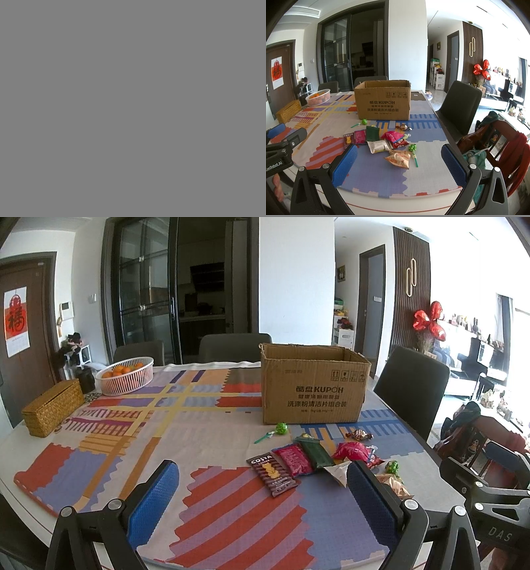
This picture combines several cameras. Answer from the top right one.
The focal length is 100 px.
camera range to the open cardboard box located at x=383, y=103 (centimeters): 40.5
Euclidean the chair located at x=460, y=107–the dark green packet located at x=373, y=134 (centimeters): 69.1
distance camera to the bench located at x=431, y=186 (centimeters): 18.8
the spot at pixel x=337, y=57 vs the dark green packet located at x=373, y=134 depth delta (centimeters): 114.3
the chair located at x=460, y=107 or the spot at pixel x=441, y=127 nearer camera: spot at pixel x=441, y=127
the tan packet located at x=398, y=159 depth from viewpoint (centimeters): 23.0
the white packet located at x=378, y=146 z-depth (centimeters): 28.1
